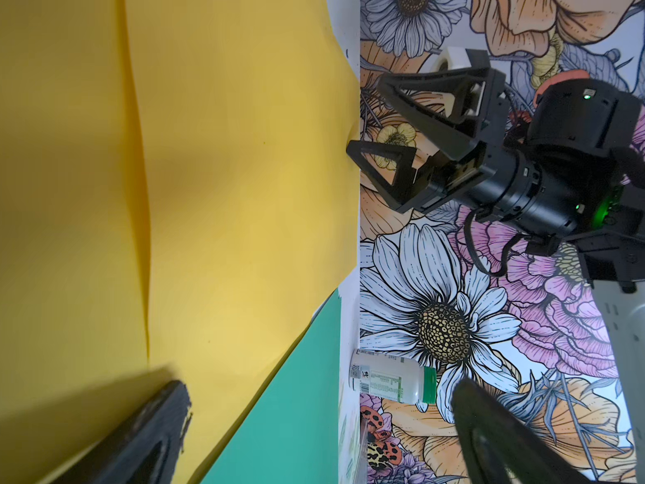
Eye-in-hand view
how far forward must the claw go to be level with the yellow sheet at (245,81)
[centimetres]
7.6 centimetres

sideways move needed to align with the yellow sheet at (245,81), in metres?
0.034 metres to the left

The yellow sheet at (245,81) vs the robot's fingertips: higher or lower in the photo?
higher

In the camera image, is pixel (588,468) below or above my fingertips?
below

